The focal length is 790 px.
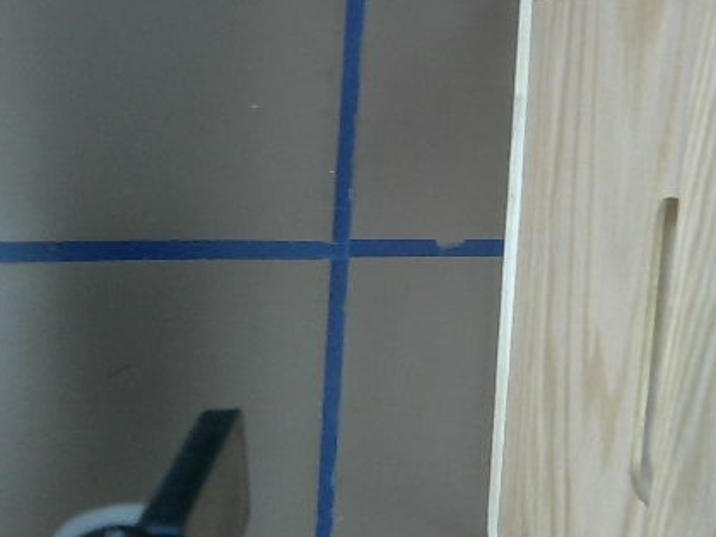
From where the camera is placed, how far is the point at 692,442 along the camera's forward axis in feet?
0.882

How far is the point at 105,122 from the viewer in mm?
406

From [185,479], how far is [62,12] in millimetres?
332

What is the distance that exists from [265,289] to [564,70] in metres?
0.196

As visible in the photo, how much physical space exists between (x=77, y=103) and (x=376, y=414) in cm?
23.2

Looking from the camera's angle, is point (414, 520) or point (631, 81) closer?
point (631, 81)

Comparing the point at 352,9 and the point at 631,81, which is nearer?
the point at 631,81

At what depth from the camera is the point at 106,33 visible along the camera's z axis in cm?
40.0

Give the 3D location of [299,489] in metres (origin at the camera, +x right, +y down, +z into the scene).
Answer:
(-0.033, 0.125, 0.458)

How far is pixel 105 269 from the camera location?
416 mm

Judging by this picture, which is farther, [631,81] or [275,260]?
[275,260]

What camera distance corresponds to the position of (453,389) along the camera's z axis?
0.472 m

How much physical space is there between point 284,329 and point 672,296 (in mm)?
223

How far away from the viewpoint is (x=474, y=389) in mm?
474

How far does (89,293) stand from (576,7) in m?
0.285

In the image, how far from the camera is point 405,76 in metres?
0.440

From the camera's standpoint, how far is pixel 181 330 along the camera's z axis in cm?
43.1

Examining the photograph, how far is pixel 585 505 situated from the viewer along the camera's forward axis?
1.179ft

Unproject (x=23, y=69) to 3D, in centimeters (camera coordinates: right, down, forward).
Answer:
(-16.0, -9.6, 38.9)

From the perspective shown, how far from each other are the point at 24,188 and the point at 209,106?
0.098 metres

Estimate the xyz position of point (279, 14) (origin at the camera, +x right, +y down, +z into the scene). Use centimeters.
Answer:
(-4.1, -13.5, 42.0)
